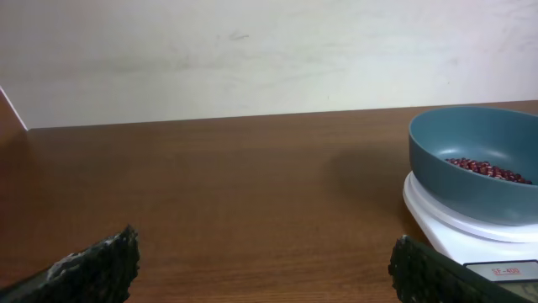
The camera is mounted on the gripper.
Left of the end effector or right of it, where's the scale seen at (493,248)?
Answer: right
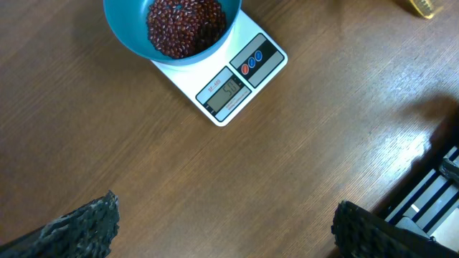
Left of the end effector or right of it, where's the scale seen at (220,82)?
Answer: left
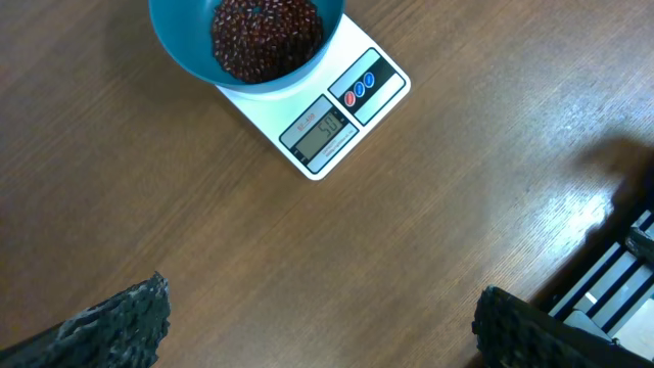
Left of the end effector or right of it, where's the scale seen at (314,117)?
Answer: left
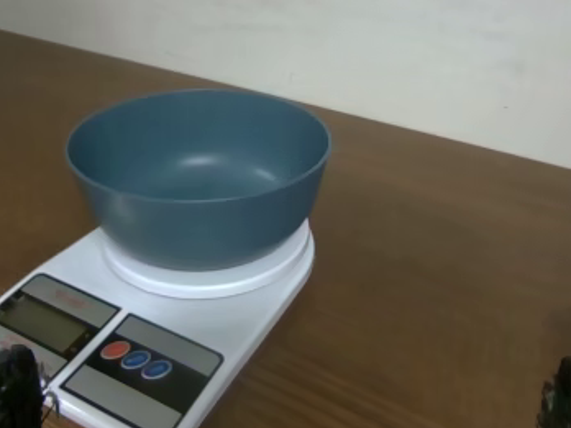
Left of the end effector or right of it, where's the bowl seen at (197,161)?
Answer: left
